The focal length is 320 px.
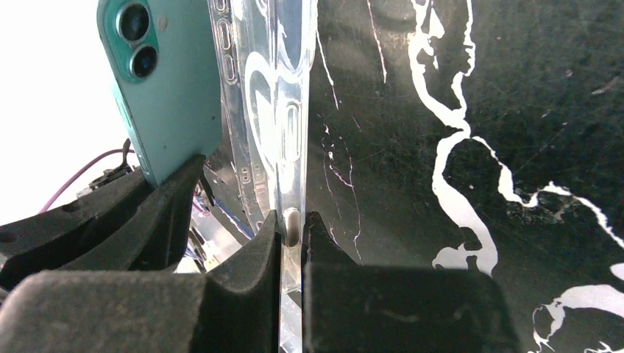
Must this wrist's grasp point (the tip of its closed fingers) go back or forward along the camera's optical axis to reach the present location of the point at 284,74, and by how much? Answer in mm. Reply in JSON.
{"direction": "back", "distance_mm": 40}

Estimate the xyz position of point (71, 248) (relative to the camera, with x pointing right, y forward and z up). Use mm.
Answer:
(-127, 166, -36)

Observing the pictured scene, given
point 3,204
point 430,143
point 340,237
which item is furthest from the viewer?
point 3,204

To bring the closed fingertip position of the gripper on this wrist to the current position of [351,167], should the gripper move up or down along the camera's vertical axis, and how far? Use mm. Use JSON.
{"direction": "up", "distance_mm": 23}

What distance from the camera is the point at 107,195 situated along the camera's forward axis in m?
0.189

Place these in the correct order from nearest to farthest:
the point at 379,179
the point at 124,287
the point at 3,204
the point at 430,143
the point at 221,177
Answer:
the point at 124,287
the point at 430,143
the point at 379,179
the point at 221,177
the point at 3,204

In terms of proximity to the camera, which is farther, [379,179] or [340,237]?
[340,237]

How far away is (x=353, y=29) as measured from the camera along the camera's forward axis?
10.3 cm

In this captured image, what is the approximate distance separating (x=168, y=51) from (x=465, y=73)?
118 mm

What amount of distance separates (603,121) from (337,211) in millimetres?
123

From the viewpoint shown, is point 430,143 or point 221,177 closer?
point 430,143

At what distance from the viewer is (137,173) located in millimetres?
208

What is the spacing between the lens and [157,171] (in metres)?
0.183

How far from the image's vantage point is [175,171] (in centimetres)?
19.9

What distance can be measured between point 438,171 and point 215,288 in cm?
8.5

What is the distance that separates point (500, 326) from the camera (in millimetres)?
30

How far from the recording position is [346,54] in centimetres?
11.1

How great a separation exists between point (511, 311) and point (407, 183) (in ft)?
0.183

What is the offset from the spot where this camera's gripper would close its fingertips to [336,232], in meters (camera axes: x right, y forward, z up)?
(0.022, 0.037, -0.013)

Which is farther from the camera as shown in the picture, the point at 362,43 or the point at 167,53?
the point at 167,53

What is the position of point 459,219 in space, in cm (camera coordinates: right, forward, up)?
(5.0, 10.7, -1.3)

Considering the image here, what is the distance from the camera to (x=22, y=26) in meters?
0.538

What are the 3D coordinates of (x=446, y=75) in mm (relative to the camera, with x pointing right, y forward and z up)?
(36, 86, 28)

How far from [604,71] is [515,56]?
16mm

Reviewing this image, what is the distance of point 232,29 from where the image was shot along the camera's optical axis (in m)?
0.133

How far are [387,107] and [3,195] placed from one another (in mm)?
799

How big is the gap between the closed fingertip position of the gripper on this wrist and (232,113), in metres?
0.065
